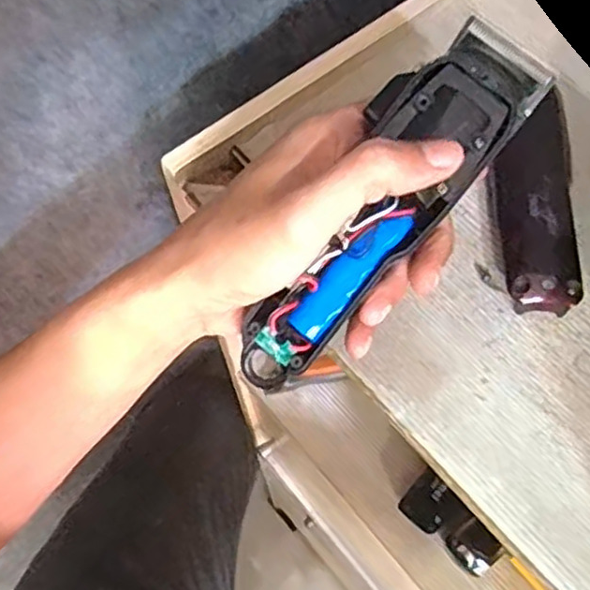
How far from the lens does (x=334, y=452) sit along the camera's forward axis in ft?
1.921

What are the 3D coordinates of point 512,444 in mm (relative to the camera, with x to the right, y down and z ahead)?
(95, 65, 303)

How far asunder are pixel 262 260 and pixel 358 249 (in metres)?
0.046

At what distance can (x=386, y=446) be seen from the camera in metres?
0.575

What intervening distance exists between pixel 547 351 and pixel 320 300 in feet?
0.356

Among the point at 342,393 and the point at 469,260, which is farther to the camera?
the point at 342,393

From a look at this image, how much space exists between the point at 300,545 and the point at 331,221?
3.213ft

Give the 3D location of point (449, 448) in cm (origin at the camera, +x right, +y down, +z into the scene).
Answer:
(6.7, 6.7, 30.5)

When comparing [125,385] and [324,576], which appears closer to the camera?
[125,385]

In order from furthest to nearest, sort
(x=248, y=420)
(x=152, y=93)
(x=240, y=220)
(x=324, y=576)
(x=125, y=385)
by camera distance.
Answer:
(x=324, y=576) > (x=248, y=420) > (x=152, y=93) > (x=125, y=385) > (x=240, y=220)

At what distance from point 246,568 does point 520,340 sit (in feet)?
3.137

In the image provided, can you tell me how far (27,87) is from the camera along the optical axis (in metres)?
0.403

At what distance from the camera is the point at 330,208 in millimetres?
264

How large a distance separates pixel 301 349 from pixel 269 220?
63mm

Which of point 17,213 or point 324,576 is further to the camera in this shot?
point 324,576

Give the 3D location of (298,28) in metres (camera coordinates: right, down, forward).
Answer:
(0.002, -0.199, 0.525)

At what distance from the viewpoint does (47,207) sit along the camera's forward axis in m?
0.482

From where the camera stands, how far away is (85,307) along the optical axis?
30.3 centimetres

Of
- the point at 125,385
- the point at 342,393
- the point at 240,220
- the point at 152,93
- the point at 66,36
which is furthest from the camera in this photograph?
the point at 342,393

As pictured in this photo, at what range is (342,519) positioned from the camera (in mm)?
827

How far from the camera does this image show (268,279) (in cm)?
27.7

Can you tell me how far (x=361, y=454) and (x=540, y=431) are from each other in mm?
288

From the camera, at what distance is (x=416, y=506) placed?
1.744 ft
